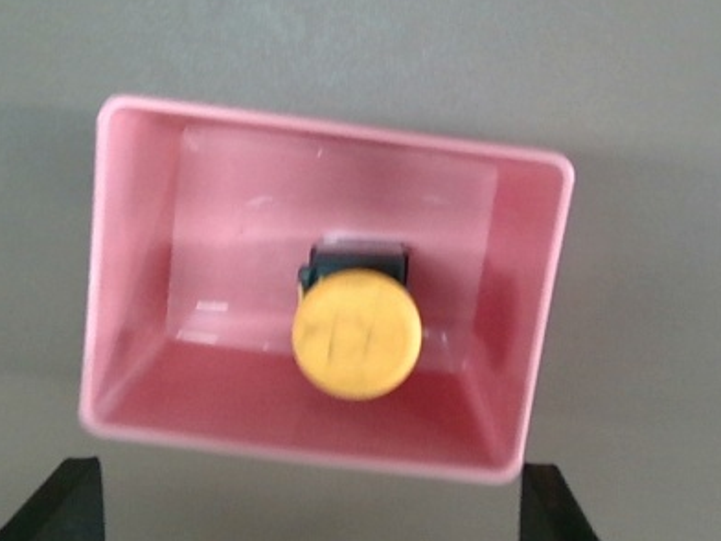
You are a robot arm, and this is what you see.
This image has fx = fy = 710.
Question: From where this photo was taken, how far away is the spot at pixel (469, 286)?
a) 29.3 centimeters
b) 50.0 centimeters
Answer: a

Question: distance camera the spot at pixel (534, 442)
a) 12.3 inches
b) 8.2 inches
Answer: a

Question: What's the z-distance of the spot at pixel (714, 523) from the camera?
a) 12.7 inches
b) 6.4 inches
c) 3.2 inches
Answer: a

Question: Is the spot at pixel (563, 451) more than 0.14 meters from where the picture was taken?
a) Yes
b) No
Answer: a

